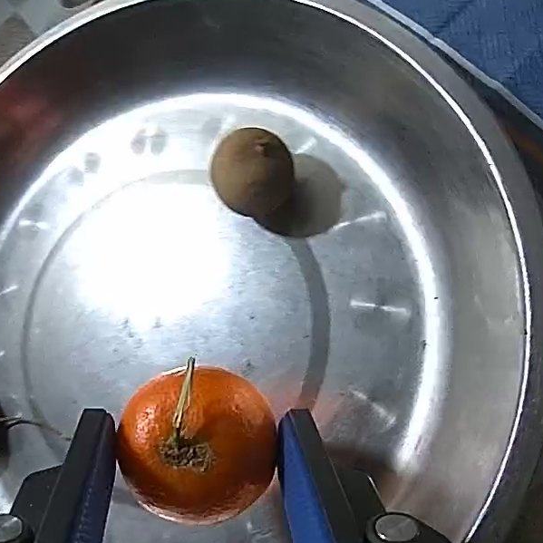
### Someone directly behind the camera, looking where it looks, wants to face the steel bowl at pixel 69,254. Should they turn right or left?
left

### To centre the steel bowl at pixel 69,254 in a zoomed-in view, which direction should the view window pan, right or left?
left

